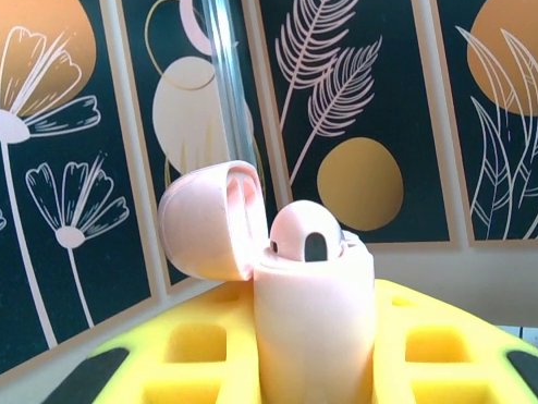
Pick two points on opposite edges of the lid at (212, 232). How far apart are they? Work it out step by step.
True span ~ 2.0 cm
Opposite edges: (212, 166), (212, 279)
Span in pixels = 279 - 166 = 113 px
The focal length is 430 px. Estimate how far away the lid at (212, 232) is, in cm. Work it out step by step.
Distance from the camera = focal length * true span / span in pixels = 430 * 2.0 / 113 = 7.6 cm
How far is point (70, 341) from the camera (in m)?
0.59
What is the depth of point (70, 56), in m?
0.64
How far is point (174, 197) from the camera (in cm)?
7.8
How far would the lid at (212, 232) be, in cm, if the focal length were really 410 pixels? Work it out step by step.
Distance from the camera = focal length * true span / span in pixels = 410 * 2.0 / 113 = 7.3 cm
